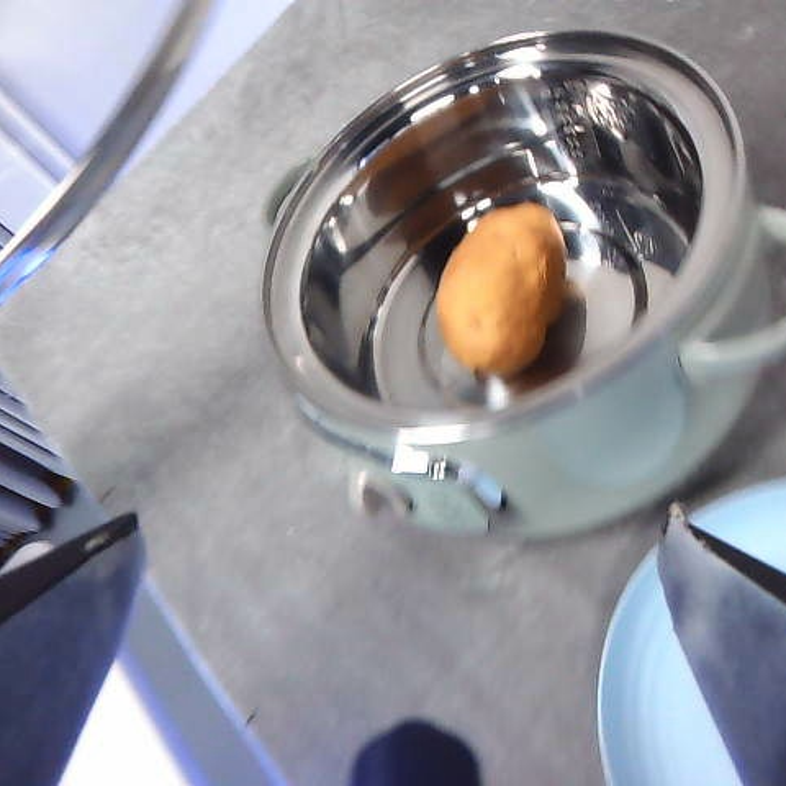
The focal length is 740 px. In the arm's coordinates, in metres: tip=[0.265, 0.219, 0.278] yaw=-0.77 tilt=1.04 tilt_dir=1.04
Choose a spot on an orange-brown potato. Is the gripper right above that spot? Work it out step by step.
Orange-brown potato: pixel (505, 287)
Spot straight below the gripper: (610, 763)
Gap right in the picture ≈ -0.006 m
Gap up in the picture ≈ 0.199 m
Picture right, in the arm's axes = (cos(yaw), sin(yaw)) = (cos(-0.77), sin(-0.77)) = (0.718, -0.696)
Picture up, in the arm's axes = (-sin(yaw), cos(yaw)) = (0.696, 0.718)
Move = gap right × picture right + gap up × picture up = -0.006 × (0.718, -0.696) + 0.199 × (0.696, 0.718) = (0.134, 0.147) m
Target = tip + move = (0.265, 0.219) + (0.134, 0.147) = (0.399, 0.366) m
Distance to move = √(0.134² + 0.147²) = 0.199 m
Lined up (within 0.02 m)? 0.199 ≥ 0.02, so no
